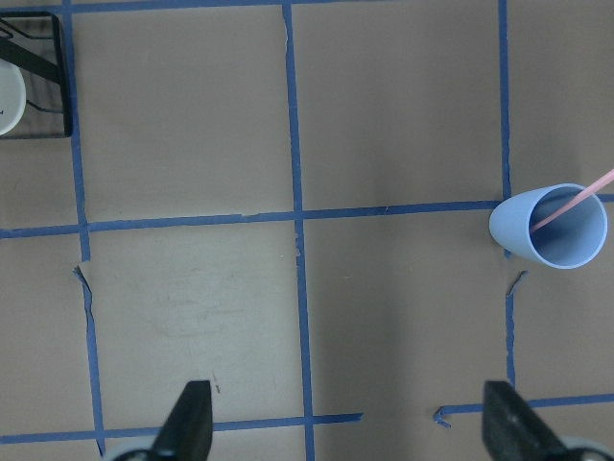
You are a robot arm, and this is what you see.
axial distance tip to the cup at <568, 242>	30 centimetres
the cup at <568, 242> L/R of the fingertips	right
Own-frame vertical end effector shift toward the cup at <568, 242>	up
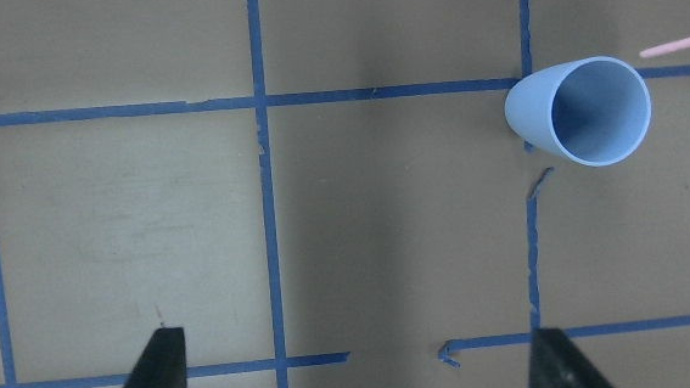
axial distance tip to the cup at <581, 110>	34 centimetres
the cup at <581, 110> L/R of the fingertips	right
Own-frame vertical end effector shift toward the cup at <581, 110>	up
